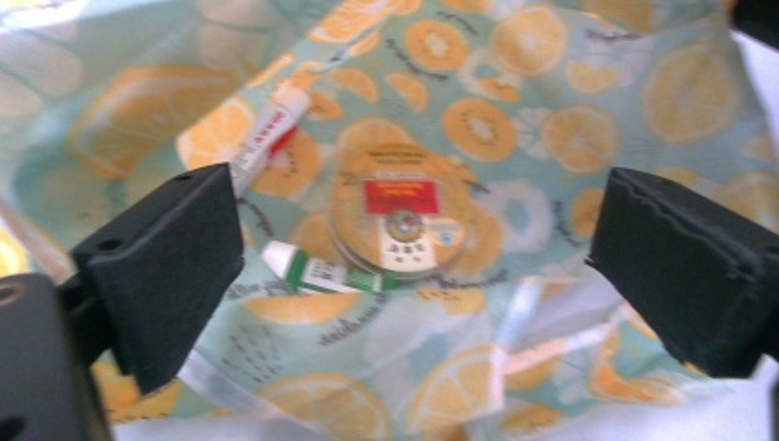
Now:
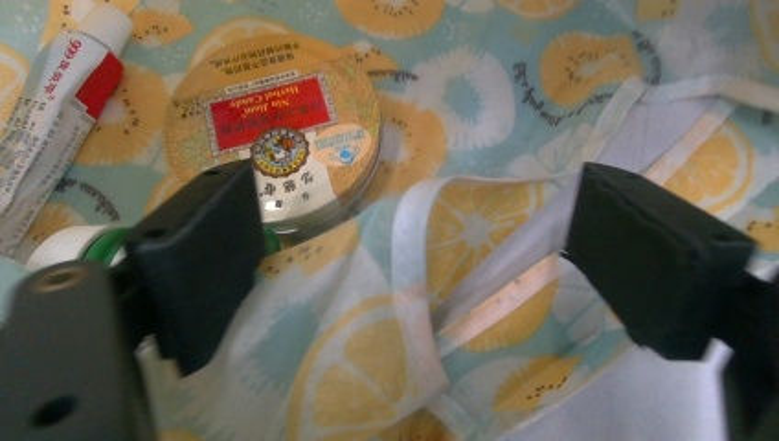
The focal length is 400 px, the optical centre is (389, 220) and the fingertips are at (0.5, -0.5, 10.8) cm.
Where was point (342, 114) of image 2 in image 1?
[448, 211]
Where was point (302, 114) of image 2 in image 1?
[421, 204]
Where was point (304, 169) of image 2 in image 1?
[419, 242]
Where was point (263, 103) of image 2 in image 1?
[398, 190]
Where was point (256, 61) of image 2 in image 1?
[397, 159]
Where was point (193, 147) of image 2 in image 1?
[350, 207]
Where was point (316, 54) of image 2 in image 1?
[436, 166]
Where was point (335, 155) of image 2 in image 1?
[439, 237]
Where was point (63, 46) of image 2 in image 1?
[271, 113]
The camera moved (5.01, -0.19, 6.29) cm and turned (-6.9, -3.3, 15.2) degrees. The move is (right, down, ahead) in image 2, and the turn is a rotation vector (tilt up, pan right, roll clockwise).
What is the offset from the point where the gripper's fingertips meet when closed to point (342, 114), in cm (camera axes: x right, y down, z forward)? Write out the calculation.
Match in image 1: (448, 211)
Lens distortion: small
Corrected for the turn = (448, 211) rotated by (6.9, 3.3, -15.2) degrees = (461, 144)
Disparity in x = 461 - 342 = 119 px
Pixels from centre = 461 - 389 = 72 px
Depth = (focal length * move right - pixels from centre * move ahead) / disparity = (400 * 5.01 - 72 * 6.29) / 119 = (2004 - 452.88) / 119 = 1551.12 / 119 = 13.0 cm
Right of the camera = (x - centre x) * depth / focal length = (342 - 389) * 13.0 / 400 = -1.5 cm
Down from the camera = (y - centre y) * depth / focal length = (114 - 220) * 13.0 / 400 = -3.4 cm
From the fingertips = (right, down, depth) - fingertips = (-1.5, -3.4, 13.0) - (0.5, -0.5, 10.8) = (-2.0, -2.9, 2.2) cm
Is that point where the fingertips would close? no
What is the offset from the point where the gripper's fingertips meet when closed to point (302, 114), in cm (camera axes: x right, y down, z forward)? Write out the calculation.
Match in image 1: (421, 204)
Lens distortion: small
Corrected for the turn = (421, 204) rotated by (6.9, 3.3, -15.2) degrees = (433, 144)
Disparity in x = 433 - 302 = 131 px
Pixels from centre = 433 - 389 = 44 px
Depth = (focal length * move right - pixels from centre * move ahead) / disparity = (400 * 5.01 - 44 * 6.29) / 131 = (2004 - 276.76) / 131 = 1727.24 / 131 = 13.2 cm
Right of the camera = (x - centre x) * depth / focal length = (302 - 389) * 13.2 / 400 = -2.9 cm
Down from the camera = (y - centre y) * depth / focal length = (114 - 220) * 13.2 / 400 = -3.5 cm
From the fingertips = (right, down, depth) - fingertips = (-2.9, -3.5, 13.2) - (0.5, -0.5, 10.8) = (-3.4, -3.0, 2.4) cm
Is that point where the fingertips would close? no
